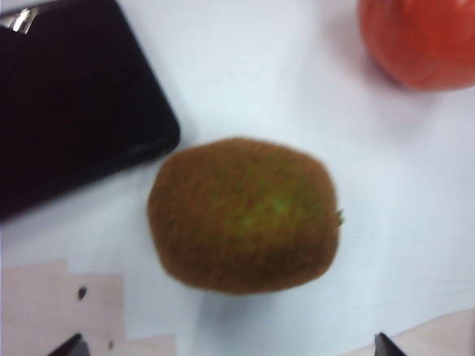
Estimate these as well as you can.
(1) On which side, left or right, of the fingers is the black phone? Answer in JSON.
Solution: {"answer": "left"}
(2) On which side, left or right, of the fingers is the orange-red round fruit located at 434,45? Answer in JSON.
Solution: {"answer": "right"}
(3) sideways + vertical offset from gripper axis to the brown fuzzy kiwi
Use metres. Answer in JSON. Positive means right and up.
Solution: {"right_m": 0.001, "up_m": 0.016}
